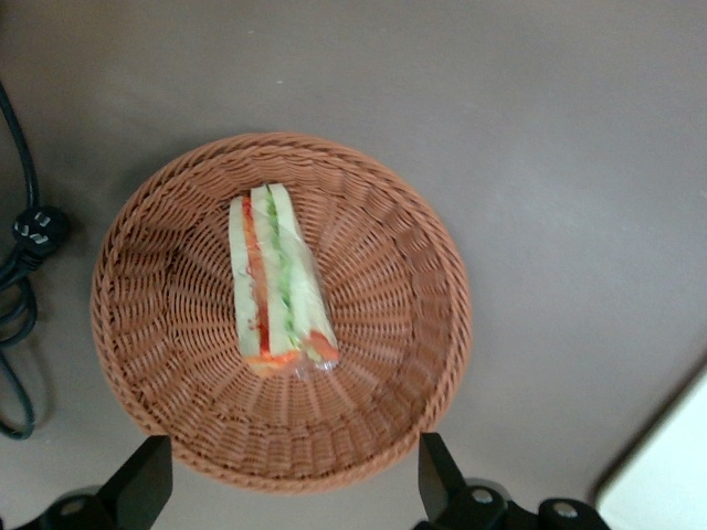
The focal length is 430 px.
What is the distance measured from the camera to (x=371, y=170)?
0.309 m

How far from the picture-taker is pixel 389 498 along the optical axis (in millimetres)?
426

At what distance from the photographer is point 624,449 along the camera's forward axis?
416mm

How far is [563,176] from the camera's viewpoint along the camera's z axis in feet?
1.181

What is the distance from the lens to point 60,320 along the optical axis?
0.385 meters

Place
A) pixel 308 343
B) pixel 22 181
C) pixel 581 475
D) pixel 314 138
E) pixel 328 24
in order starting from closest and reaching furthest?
pixel 308 343 < pixel 314 138 < pixel 328 24 < pixel 22 181 < pixel 581 475

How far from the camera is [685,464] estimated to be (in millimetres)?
417

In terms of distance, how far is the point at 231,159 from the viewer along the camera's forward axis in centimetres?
30.6

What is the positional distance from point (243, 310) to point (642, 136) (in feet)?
1.141

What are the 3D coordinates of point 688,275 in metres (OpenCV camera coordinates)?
(0.296, 0.005, 0.379)

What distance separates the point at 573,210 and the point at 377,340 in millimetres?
203

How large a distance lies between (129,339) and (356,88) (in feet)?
0.900

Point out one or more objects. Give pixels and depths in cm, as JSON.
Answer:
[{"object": "basket", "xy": [386, 364], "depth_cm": 37.9}, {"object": "tray", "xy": [663, 469], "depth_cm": 41.8}, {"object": "sandwich", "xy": [278, 284], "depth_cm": 27.5}]

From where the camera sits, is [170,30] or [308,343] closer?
[308,343]

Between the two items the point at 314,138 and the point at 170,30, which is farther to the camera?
the point at 170,30

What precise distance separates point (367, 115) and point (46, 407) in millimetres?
401

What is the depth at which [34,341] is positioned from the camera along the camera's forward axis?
0.390 m

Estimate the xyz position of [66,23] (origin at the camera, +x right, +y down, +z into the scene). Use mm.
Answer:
(-226, -193, 334)
